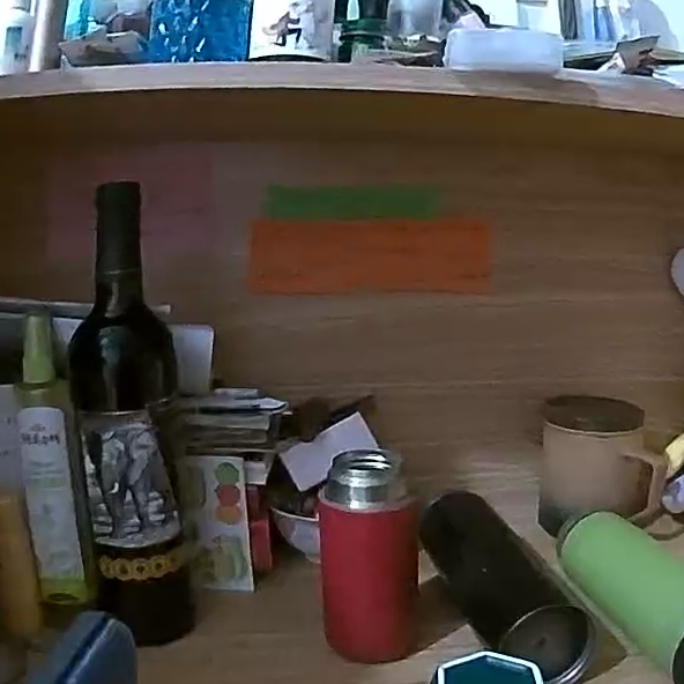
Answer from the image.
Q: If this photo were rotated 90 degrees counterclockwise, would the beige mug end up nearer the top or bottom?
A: top
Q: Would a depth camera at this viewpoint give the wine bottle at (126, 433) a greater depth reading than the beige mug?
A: no
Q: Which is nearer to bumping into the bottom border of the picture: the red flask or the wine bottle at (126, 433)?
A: the red flask
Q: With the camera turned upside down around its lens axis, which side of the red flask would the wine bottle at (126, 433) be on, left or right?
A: right
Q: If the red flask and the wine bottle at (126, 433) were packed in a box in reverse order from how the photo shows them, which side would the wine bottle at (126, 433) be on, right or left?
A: right
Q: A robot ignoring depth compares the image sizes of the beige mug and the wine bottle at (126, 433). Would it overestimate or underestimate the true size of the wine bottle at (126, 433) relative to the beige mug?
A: overestimate
